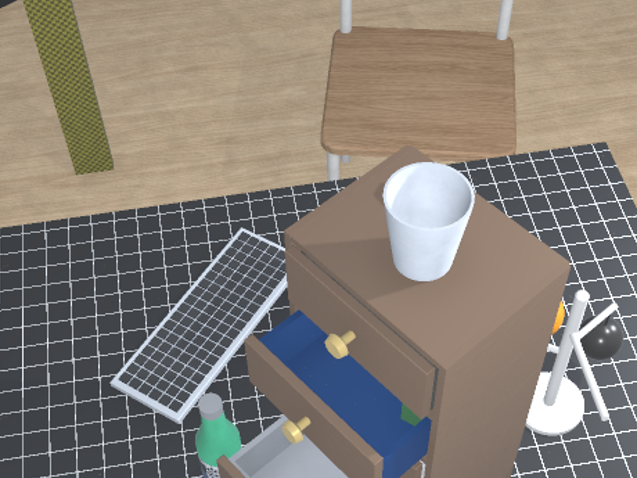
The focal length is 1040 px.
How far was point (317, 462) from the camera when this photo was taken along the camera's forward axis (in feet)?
4.506

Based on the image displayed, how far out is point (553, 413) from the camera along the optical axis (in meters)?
1.525

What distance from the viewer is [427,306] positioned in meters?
1.037

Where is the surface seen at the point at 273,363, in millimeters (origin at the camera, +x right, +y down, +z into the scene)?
(-49, 136, 1130)

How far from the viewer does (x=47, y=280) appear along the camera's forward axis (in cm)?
171.8

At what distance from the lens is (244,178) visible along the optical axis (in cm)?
290.1

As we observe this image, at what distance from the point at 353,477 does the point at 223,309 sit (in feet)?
1.912

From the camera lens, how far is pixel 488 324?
3.349ft

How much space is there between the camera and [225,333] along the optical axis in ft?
5.332

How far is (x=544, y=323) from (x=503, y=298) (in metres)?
0.103

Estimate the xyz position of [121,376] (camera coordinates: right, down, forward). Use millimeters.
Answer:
(-302, 210, 1578)

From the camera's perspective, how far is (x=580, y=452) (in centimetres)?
150.0

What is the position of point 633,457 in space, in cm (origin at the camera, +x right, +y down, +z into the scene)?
(45.6, 31.7, 149.2)

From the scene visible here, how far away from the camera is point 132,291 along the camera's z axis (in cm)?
170.0
